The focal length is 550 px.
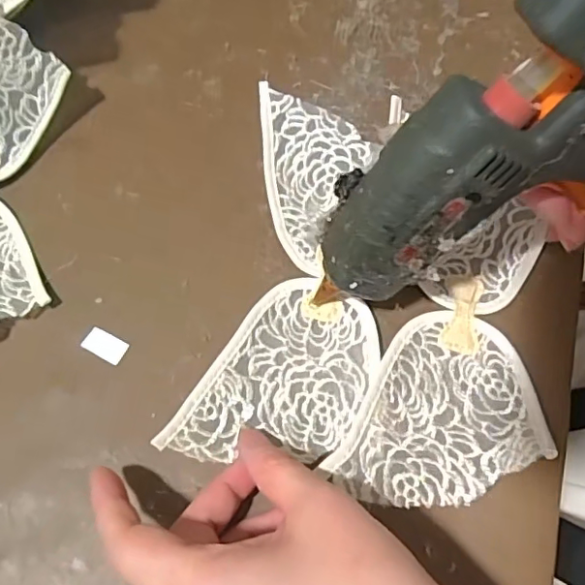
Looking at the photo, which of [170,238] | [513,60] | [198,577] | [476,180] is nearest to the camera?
[198,577]

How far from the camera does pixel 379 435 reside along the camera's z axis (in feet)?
0.840

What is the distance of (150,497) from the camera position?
0.257 m

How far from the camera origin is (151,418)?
0.271m

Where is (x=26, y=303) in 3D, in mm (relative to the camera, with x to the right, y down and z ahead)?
(-138, 6, 287)

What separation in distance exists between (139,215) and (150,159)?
0.041 m

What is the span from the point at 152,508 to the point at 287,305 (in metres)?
0.119

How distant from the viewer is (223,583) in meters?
0.180

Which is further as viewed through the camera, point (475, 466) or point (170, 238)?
point (170, 238)

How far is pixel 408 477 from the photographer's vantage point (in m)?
0.247

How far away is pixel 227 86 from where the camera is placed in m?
0.363

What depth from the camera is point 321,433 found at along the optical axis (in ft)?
0.868

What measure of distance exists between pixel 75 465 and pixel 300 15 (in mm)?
322

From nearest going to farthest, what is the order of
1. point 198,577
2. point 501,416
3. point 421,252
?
point 198,577 → point 421,252 → point 501,416

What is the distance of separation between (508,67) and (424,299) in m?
0.192

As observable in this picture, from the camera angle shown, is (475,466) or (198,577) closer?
(198,577)

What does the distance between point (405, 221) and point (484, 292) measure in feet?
0.337

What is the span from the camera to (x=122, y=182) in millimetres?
328

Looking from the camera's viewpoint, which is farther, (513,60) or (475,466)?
(513,60)

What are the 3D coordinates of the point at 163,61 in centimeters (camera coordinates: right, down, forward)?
(-8.7, -15.5, 37.1)

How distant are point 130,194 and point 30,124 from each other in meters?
0.074

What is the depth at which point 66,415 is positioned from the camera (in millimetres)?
275

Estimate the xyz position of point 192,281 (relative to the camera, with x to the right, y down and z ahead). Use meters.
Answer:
(-0.055, -0.006, 0.304)
